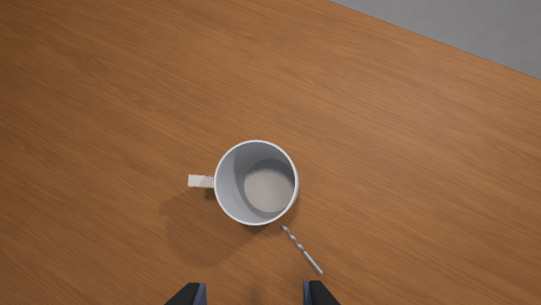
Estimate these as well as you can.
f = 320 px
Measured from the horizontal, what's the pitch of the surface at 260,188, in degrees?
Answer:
0°.
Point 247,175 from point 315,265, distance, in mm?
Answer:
119 mm.
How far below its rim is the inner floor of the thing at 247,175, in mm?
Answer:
87 mm.
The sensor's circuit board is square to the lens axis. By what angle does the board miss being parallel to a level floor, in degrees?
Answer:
11°.
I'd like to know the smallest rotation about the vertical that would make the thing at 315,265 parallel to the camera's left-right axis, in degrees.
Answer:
50°.
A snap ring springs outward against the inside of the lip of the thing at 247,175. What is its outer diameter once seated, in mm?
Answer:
67 mm.
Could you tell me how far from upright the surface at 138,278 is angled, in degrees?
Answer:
90°.
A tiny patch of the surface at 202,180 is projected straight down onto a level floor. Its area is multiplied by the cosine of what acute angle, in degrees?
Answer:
1°.
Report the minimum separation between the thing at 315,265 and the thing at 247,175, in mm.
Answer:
14 mm.
